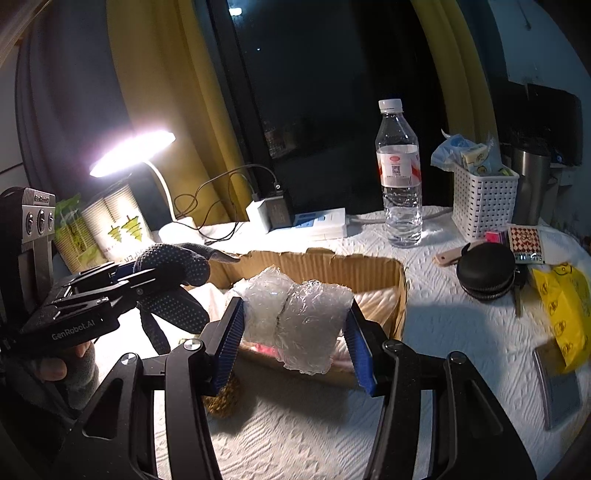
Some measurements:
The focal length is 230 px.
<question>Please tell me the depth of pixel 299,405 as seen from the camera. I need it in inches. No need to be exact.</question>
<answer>7 inches</answer>
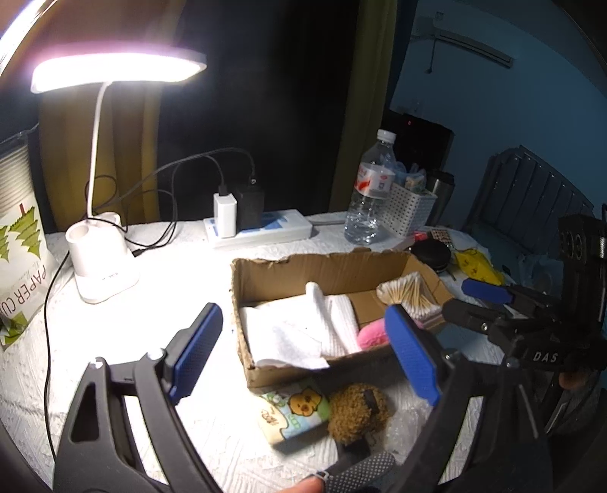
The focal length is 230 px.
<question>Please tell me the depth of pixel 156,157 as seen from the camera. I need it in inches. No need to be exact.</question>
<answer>16 inches</answer>
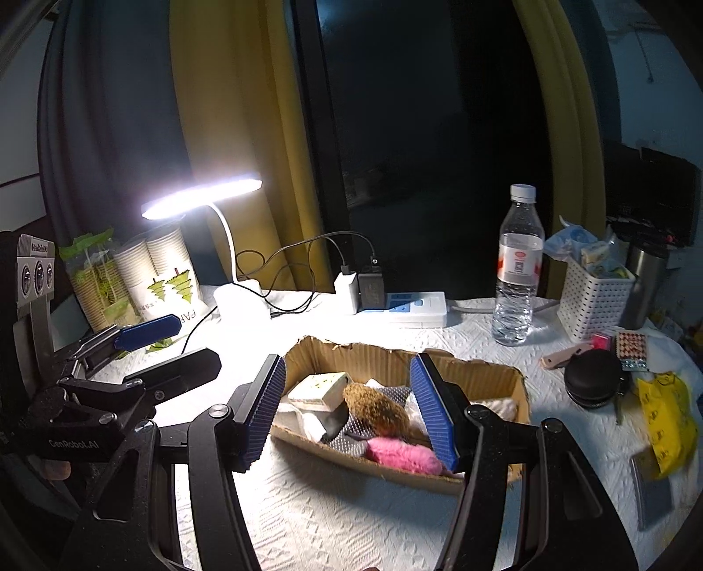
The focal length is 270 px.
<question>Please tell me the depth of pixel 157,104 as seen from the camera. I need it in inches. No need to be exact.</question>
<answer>17 inches</answer>
